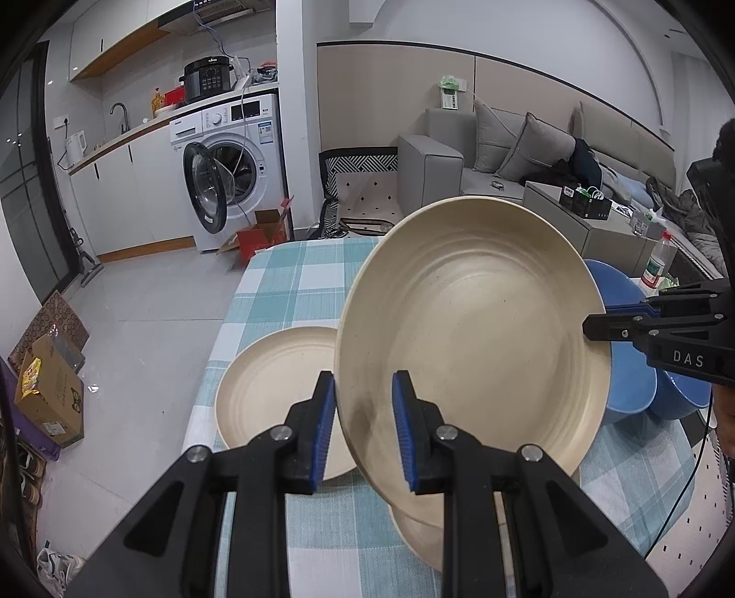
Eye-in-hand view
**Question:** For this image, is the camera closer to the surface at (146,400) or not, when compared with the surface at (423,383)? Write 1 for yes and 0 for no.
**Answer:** 0

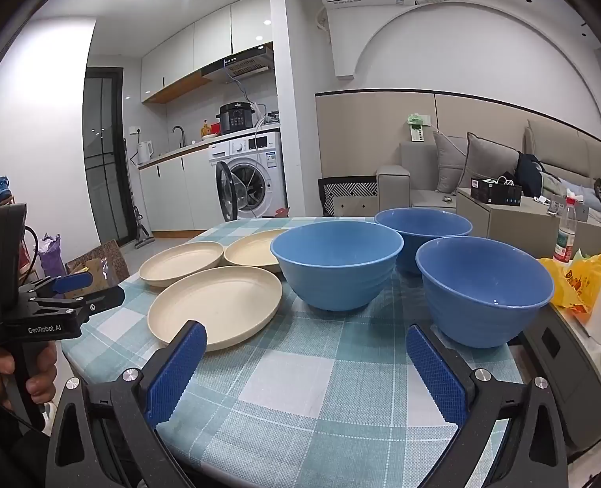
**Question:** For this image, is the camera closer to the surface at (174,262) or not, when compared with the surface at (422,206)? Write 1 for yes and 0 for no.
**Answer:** 1

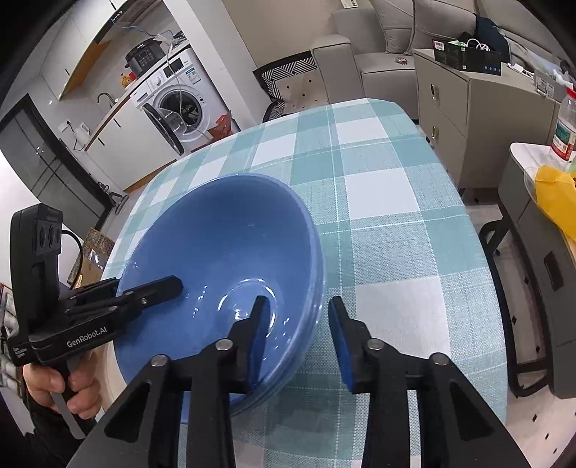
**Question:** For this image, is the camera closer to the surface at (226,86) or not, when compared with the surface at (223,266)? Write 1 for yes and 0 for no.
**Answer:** 0

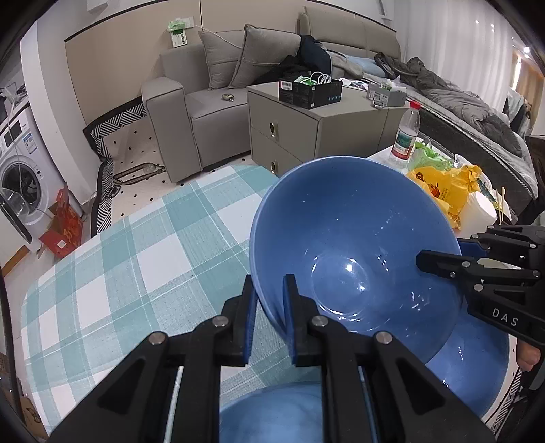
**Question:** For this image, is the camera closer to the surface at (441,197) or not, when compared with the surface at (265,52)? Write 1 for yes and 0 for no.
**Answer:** 1

